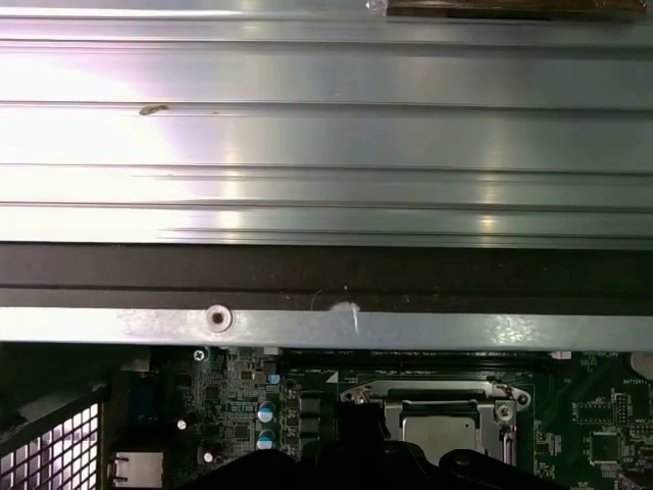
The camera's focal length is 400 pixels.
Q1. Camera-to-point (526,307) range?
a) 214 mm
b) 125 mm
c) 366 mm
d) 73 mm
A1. d) 73 mm

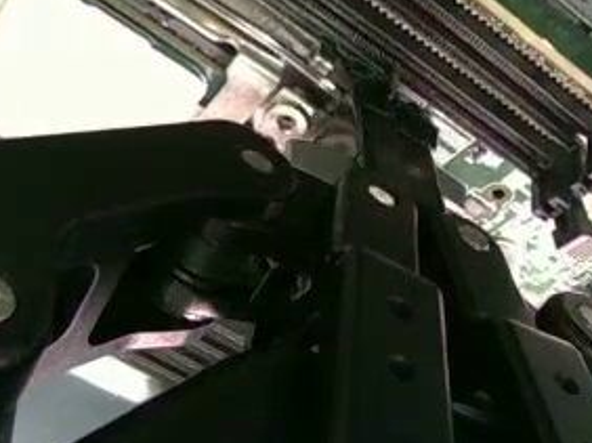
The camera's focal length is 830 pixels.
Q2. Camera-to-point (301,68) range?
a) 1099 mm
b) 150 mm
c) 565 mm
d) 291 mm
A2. b) 150 mm

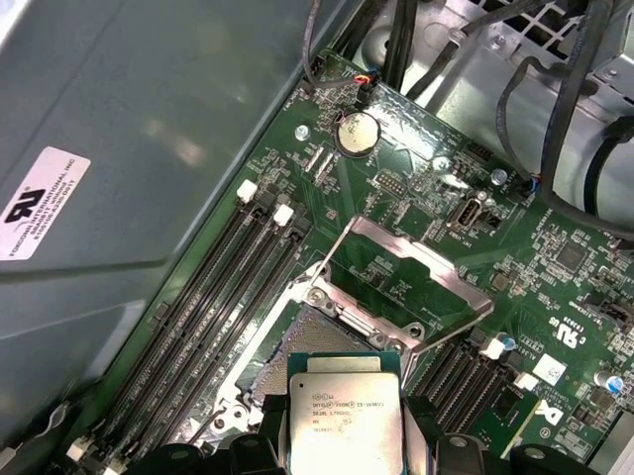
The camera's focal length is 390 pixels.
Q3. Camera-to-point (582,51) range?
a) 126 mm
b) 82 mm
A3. a) 126 mm

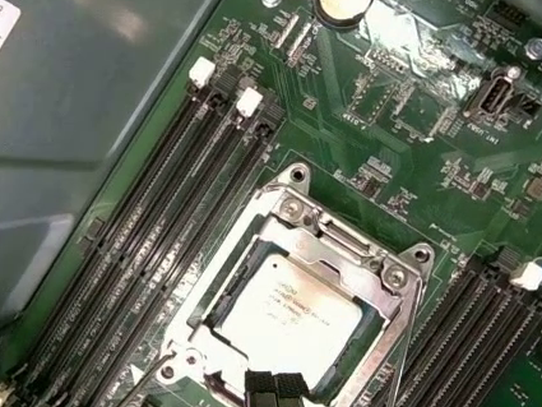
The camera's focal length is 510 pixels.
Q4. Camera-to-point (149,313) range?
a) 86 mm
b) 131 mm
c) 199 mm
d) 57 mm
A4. c) 199 mm

